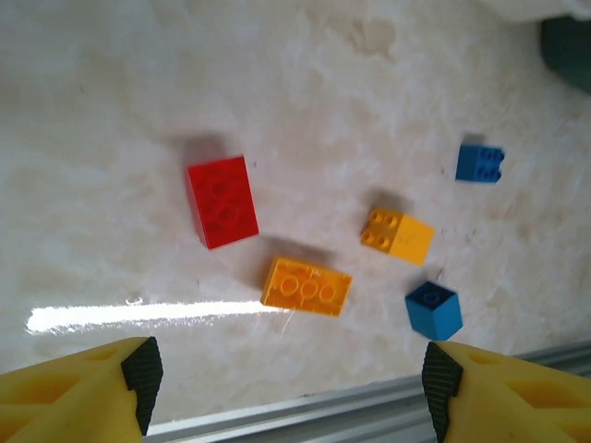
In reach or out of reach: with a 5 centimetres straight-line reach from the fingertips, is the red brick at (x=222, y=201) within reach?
Nope.
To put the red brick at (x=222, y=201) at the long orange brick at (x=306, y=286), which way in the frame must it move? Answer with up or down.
down
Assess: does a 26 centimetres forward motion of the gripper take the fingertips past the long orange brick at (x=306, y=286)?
Yep.
